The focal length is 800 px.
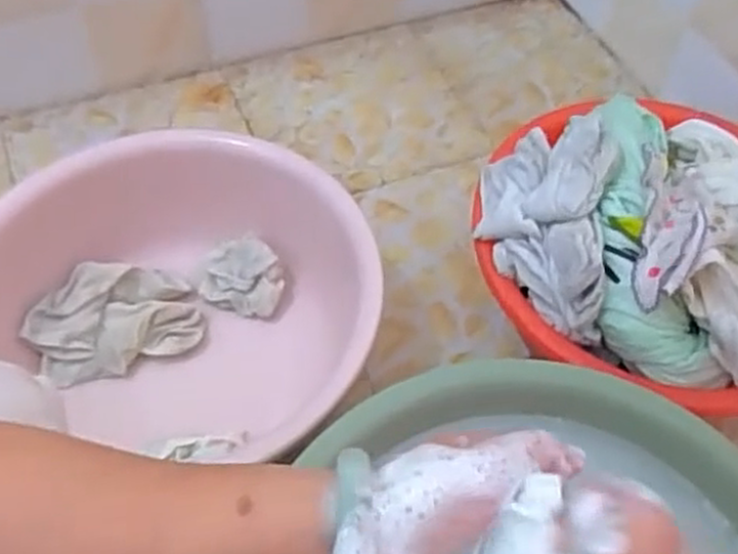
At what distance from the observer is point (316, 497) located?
33.3 cm

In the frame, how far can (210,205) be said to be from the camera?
0.874m

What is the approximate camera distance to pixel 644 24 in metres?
1.089

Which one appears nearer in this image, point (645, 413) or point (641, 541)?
point (641, 541)

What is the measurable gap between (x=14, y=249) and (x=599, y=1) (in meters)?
0.859

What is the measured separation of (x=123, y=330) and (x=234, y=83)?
42.9 cm

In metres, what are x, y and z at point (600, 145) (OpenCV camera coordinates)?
(0.231, -0.131, 0.776)

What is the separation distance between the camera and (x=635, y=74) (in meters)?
1.128

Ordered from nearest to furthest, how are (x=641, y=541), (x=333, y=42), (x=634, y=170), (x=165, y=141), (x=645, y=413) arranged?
(x=641, y=541) → (x=645, y=413) → (x=634, y=170) → (x=165, y=141) → (x=333, y=42)

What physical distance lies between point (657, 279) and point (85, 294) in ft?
1.906

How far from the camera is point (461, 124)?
1072 mm

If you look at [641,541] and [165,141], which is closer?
[641,541]

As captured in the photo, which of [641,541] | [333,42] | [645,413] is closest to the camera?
[641,541]

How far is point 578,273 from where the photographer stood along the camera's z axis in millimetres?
708

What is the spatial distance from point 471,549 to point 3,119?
94.0 centimetres

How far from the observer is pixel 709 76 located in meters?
1.022

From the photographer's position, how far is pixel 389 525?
332 millimetres

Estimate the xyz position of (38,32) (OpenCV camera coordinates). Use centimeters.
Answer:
(-41.2, -30.7, 101.4)

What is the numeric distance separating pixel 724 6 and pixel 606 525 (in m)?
0.850

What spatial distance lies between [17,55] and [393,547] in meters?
0.909

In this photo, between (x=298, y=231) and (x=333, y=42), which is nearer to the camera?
(x=298, y=231)

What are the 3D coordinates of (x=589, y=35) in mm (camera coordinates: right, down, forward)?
(340, -373, 1192)

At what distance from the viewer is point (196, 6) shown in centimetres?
106.8
